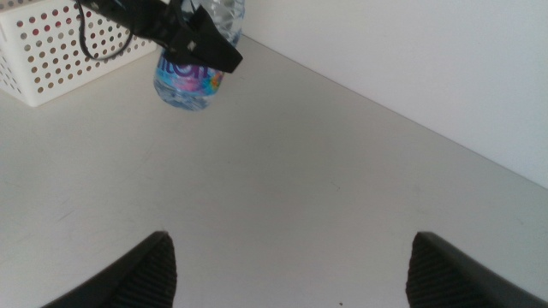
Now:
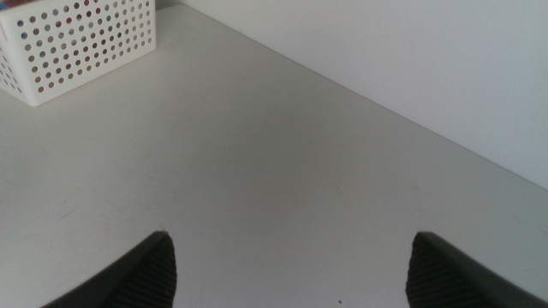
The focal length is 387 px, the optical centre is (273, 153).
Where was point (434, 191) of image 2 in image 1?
[435, 191]
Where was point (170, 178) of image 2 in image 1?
[170, 178]
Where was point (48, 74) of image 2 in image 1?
[47, 75]
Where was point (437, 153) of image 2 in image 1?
[437, 153]
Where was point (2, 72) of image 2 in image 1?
[2, 72]
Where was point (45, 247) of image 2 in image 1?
[45, 248]
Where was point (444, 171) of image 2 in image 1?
[445, 171]
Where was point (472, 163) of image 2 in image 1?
[472, 164]
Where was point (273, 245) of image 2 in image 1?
[273, 246]
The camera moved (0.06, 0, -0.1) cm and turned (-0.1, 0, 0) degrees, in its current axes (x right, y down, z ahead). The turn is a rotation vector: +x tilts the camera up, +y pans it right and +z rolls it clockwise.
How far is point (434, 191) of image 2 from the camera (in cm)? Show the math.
In image 1: (435, 191)
Lens distortion: small
With the camera's turn undone = (435, 191) rotated by (0.1, 0, 0) degrees = (435, 190)
Shift in x = 435 − 434 = 1 px, too small to triangulate
Estimated depth ≈ 51.4 cm
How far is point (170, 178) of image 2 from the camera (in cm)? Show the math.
In image 1: (170, 178)
Lens distortion: small
With the camera's turn undone = (170, 178) rotated by (0.1, 0, 0) degrees = (170, 177)
Shift in y = 177 − 178 = -1 px, too small to triangulate
Estimated depth ≈ 48.2 cm
